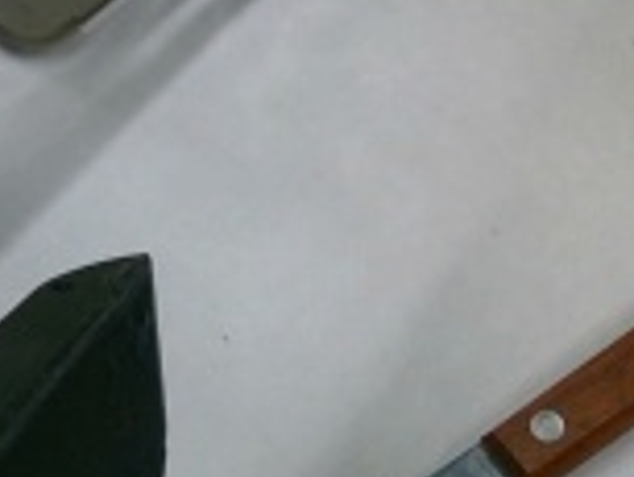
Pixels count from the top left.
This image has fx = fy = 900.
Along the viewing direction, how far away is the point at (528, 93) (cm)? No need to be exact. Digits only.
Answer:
20
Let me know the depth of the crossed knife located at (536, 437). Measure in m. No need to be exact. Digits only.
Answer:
0.15
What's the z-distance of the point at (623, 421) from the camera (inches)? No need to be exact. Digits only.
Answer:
6
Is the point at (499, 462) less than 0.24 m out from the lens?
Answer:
Yep
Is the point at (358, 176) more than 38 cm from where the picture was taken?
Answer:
Nope
